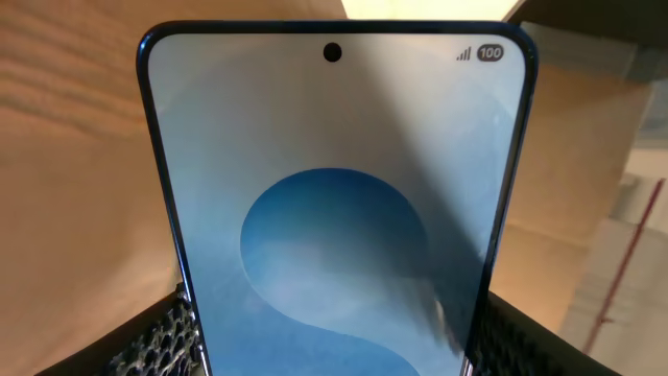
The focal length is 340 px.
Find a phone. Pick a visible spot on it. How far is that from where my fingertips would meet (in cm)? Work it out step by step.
Where the fingertips would meet: pixel (333, 308), depth ≈ 9.5 cm
Phone: pixel (337, 125), depth ≈ 6.9 cm
Forward = object depth − fingertip depth = 6.9 − 9.5 = -2.6 cm
Right of the fingertips ≈ 0.1 cm
Down from the fingertips ≈ -4.6 cm
Total distance = √(forward² + right² + down²) = √((-2.6)² + 0.1² + (-4.6)²) = 5.3 cm
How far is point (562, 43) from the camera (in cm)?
81.6
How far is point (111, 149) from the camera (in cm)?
28.2
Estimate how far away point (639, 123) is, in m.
0.788
